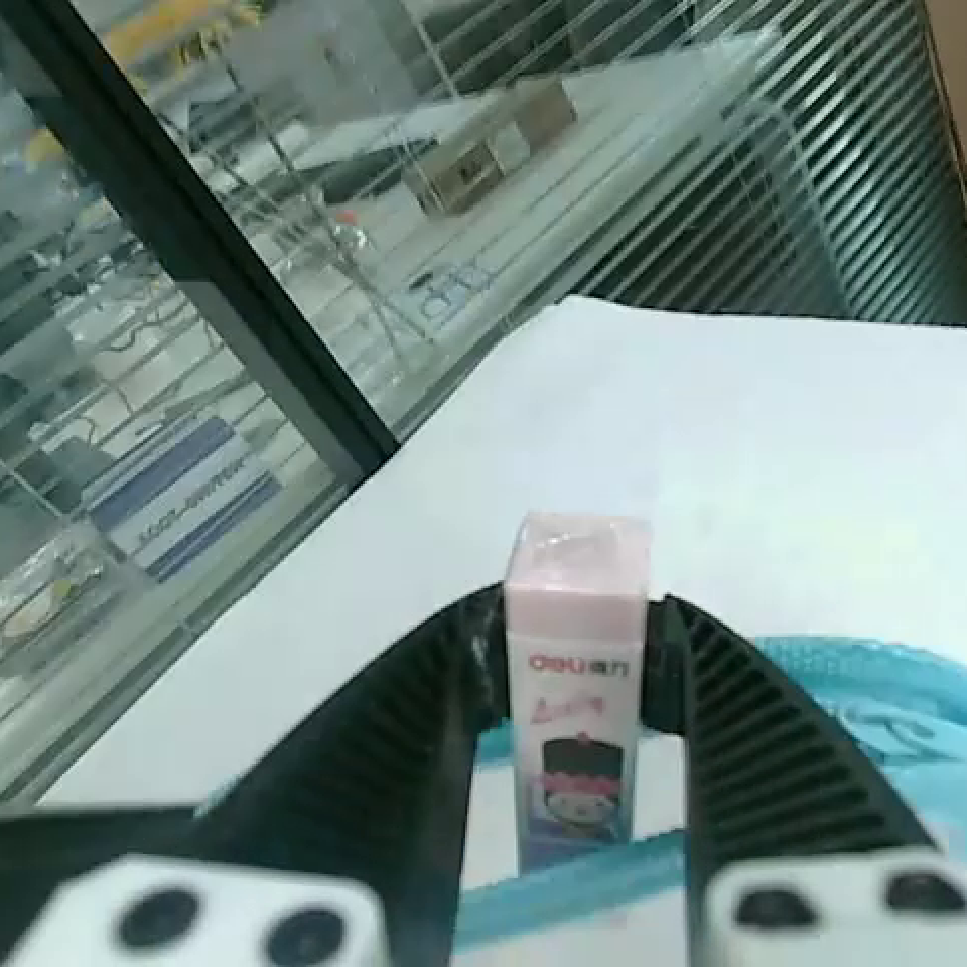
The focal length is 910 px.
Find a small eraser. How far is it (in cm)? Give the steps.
Position in the image: (579, 673)
Opposite edges: (508, 692), (639, 697)
Span in pixels = sqrt((639 - 508)^2 + (697 - 692)^2) = 131 px
Physical span: about 1.9 cm
Depth = focal length * physical span / span in pixels = 910 * 1.9 / 131 = 13.2 cm
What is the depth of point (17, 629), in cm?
55.5
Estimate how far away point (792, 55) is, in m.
0.770
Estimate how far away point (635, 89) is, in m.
0.692
